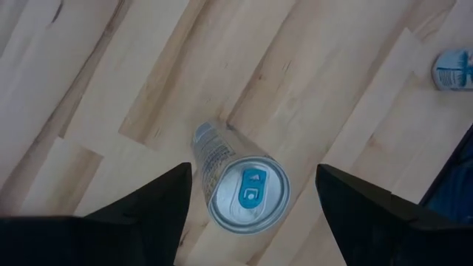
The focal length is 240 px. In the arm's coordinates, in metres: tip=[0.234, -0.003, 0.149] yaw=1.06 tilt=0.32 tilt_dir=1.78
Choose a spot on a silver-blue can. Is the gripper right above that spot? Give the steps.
Silver-blue can: at (240, 185)
Where the gripper would land: (242, 160)
Gap right in the image ≈ -0.001 m
Gap up in the image ≈ -0.015 m
Image right, in the arm's axes = (cos(yaw), sin(yaw)) = (cos(1.06), sin(1.06)) = (0.489, 0.872)
Image up, in the arm's axes = (-sin(yaw), cos(yaw)) = (-0.872, 0.489)
Move = gap right × image right + gap up × image up = -0.001 × (0.489, 0.872) + (-0.015) × (-0.872, 0.489) = (0.013, -0.008) m
Target = tip + move = (0.234, -0.003) + (0.013, -0.008) = (0.247, -0.011) m
Distance to move = √(0.013² + (-0.008)²) = 0.015 m
Lined up (within 0.02 m)? 0.015 < 0.02, so yes
